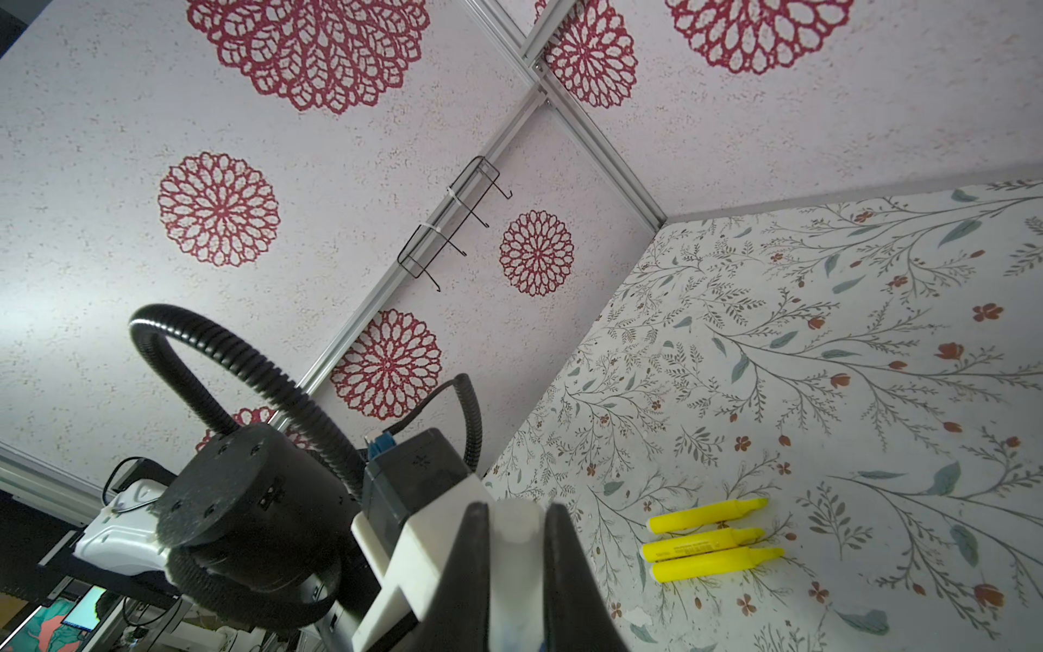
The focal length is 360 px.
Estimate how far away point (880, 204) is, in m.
0.427
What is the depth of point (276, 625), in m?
0.164
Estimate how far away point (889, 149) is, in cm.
43.1
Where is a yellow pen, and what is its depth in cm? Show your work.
Location: (722, 562)
Edges: (652, 573), (784, 551)
Size in the image = √((784 − 652)² + (573 − 551)²) = 134 px
Physical size ≈ 11.8 cm
Distance from the camera = focal length × physical size ÷ size in the image = 360 × 11.8 ÷ 134 = 31.7 cm
